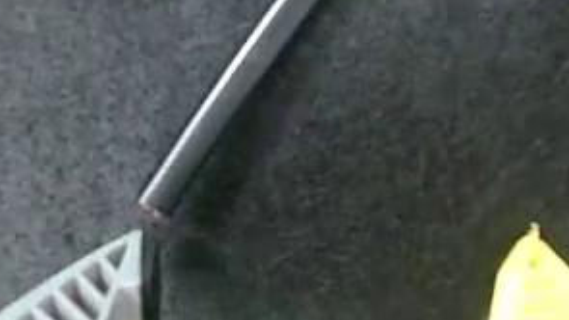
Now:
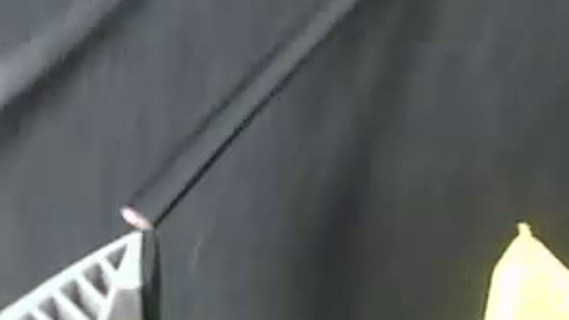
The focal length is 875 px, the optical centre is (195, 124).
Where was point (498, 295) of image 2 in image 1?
on the gripper
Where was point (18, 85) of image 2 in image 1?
out of view
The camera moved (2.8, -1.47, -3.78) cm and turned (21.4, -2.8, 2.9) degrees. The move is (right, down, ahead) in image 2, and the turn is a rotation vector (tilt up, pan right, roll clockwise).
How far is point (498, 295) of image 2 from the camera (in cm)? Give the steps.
In image 1: it moves with the camera, so can't triangulate
Depth ≈ 10.9 cm
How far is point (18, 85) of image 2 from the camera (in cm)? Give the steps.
In image 1: out of view, so can't triangulate
Depth ≈ 17.0 cm
